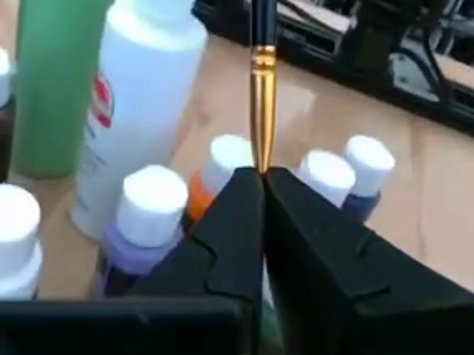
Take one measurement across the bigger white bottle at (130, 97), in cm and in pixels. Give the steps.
Actual size ~ 4.4 cm
Endpoints: (95, 90), (183, 109)
Size in the image = sqrt((183 - 95)**2 + (109 - 90)**2) = 90 px
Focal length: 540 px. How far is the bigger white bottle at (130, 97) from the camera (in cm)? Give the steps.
Depth = focal length * actual size / size in the image = 540 * 4.4 / 90 = 26.4 cm
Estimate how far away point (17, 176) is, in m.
0.337
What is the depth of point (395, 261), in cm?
6.7
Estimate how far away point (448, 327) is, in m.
0.038
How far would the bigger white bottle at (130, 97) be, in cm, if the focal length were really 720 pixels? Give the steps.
Depth = focal length * actual size / size in the image = 720 * 4.4 / 90 = 35.2 cm
